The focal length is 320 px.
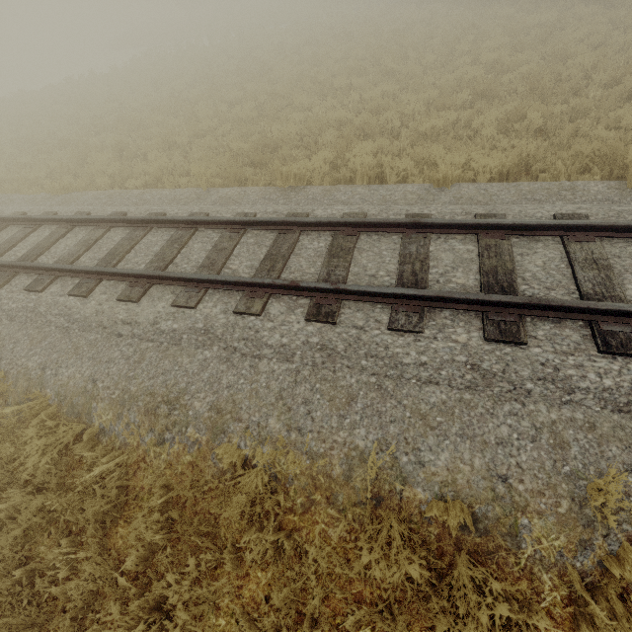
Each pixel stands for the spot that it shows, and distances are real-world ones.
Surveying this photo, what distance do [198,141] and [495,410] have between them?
11.5m

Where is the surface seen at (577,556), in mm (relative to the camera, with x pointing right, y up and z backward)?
(2181, -2008, -2639)

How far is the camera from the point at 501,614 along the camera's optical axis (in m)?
2.46

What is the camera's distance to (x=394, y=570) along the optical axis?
2482mm

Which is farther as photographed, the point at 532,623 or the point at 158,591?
the point at 158,591

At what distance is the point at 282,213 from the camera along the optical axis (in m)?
6.09

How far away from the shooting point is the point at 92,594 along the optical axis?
3.16 m

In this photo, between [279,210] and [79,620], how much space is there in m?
6.13

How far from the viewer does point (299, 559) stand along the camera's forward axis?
313cm

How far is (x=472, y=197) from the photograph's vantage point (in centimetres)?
569

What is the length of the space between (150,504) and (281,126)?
1073 cm

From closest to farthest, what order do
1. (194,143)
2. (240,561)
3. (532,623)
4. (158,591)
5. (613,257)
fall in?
1. (532,623)
2. (158,591)
3. (240,561)
4. (613,257)
5. (194,143)

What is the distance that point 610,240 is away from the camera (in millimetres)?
4293

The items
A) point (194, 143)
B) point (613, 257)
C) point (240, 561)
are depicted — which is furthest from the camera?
point (194, 143)

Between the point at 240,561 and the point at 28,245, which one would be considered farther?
the point at 28,245

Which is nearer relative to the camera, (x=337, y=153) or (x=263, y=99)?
(x=337, y=153)

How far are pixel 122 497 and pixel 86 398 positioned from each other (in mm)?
1450

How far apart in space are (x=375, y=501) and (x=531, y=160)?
23.7 feet

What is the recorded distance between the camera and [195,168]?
7.31 meters

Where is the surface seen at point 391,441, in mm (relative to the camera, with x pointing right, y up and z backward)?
(768, -1280, -3213)

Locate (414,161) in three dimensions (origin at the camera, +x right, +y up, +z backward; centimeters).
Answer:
(229, 360, -737)

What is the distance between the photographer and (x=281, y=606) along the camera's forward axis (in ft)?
8.43
